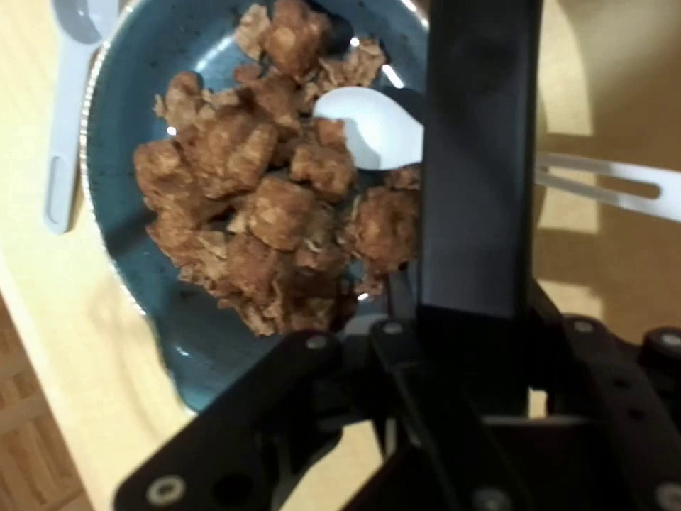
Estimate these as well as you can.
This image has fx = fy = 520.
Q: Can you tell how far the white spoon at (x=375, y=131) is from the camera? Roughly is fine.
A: about 0.20 m
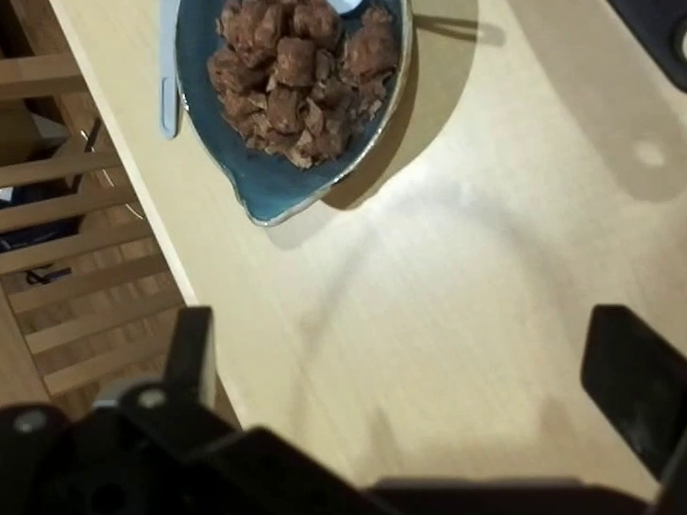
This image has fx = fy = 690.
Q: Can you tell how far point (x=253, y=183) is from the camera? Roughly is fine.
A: about 0.45 m
